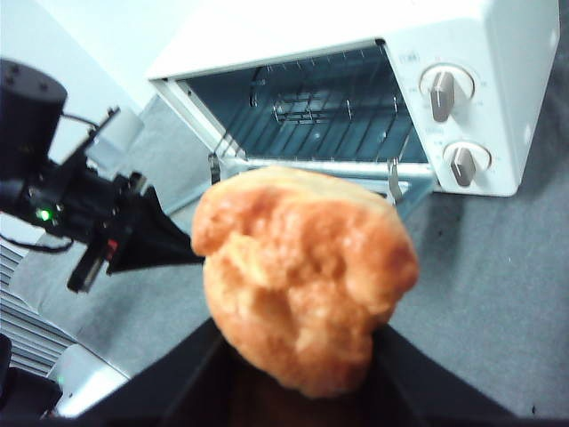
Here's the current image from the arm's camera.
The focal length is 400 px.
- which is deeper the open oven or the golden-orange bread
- The open oven
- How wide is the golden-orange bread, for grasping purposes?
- Roughly 4.8 centimeters
